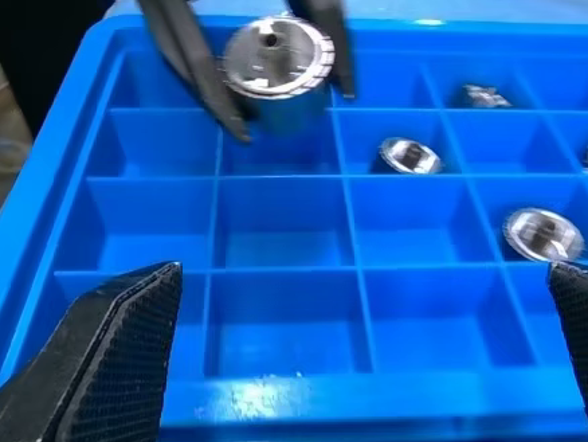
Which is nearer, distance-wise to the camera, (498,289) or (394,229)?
(498,289)

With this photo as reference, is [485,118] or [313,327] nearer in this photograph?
[313,327]

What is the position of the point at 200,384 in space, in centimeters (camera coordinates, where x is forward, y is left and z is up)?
(14.0, 2.5, -4.3)

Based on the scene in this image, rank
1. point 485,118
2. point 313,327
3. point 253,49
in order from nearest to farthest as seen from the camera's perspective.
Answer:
point 253,49 → point 313,327 → point 485,118

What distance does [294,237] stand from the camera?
9.23 inches

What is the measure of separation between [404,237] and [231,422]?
131 millimetres

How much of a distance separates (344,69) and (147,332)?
0.119 meters

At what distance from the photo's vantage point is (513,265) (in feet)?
0.630

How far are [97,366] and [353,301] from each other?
0.464 feet

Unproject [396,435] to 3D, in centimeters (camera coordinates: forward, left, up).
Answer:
(14.2, -2.8, -5.8)

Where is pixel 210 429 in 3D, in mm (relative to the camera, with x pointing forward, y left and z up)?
(134, 21, -53)

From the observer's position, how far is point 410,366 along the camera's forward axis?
0.197 metres

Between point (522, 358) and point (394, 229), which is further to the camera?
point (394, 229)

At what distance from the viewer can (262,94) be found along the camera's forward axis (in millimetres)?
162

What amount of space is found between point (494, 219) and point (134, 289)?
190 millimetres

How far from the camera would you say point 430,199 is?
9.05 inches

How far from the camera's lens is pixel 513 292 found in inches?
7.35

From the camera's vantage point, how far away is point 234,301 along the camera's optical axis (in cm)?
19.5

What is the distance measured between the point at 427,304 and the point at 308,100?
9.2cm

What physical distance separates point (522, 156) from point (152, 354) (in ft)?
0.770

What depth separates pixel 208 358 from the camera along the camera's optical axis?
18.3 centimetres

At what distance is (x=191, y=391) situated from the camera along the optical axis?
13.9 centimetres

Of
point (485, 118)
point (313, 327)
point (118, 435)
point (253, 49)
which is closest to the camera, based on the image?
point (118, 435)
